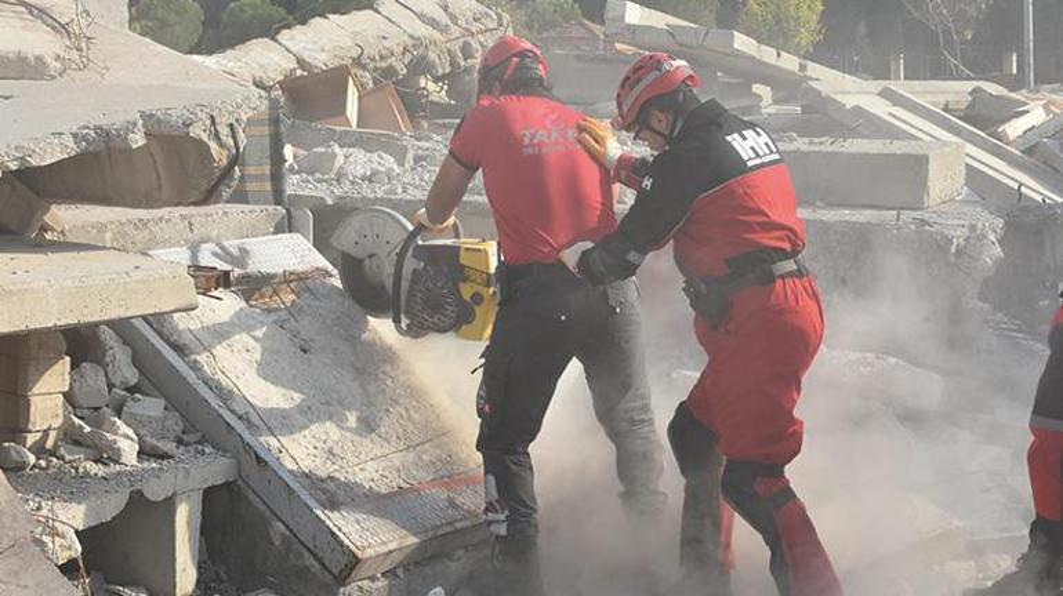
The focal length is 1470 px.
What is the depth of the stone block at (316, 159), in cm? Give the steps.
Endpoints: (295, 166), (344, 155)
Real size ≈ 31.1 cm
Apparent size = √((344 - 295)² + (166 - 155)²) = 50 px
Depth = focal length · real size / apparent size = 1470 · 31.1 / 50 = 914.3 cm
